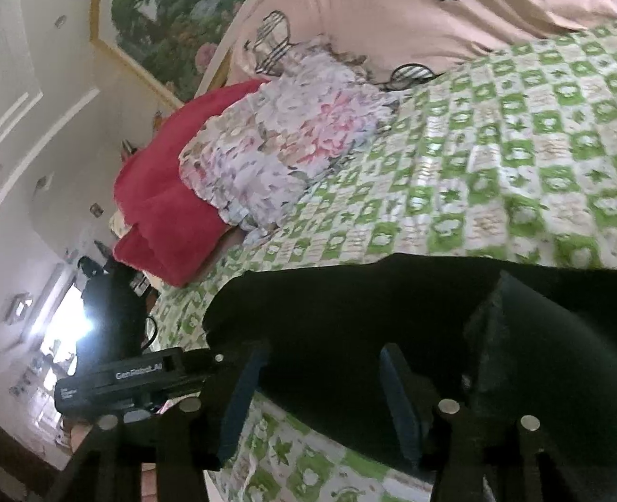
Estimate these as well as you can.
Query: What's nearer the camera in this picture, the spot at pixel <70, 253> or the spot at pixel <452, 424>?
Result: The spot at pixel <452, 424>.
Query: What's nearer the camera in this picture, the spot at pixel <295, 190> or the spot at pixel <478, 91>?
Result: The spot at pixel <478, 91>.
Query: What's nearer the camera in this picture, the spot at pixel <302, 165> or the spot at pixel <466, 153>?
Result: The spot at pixel <466, 153>.
Query: What depth does the camera see the spot at pixel <194, 219> at?
Result: 58.8 cm.
Query: Find the distance between the spot at pixel <478, 91> and the spot at pixel <295, 190>.
Result: 37.2 cm.
Query: Between the spot at pixel <452, 424> and the spot at pixel <302, 165>, how far is it?
Result: 51.9 cm.
